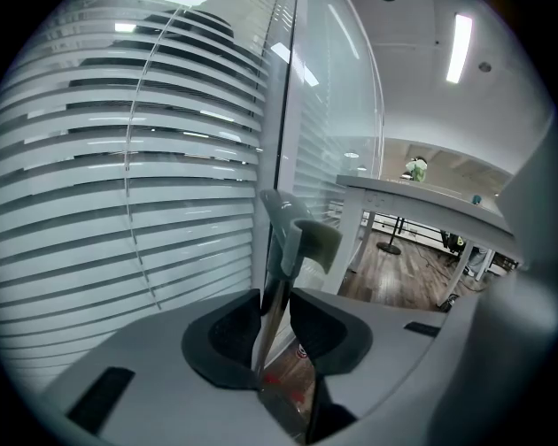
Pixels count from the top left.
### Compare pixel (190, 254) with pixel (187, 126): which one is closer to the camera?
pixel (187, 126)

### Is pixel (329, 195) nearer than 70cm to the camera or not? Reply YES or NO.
YES

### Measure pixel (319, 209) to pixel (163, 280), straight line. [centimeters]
32.1cm

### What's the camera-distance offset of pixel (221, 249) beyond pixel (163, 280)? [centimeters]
5.1cm

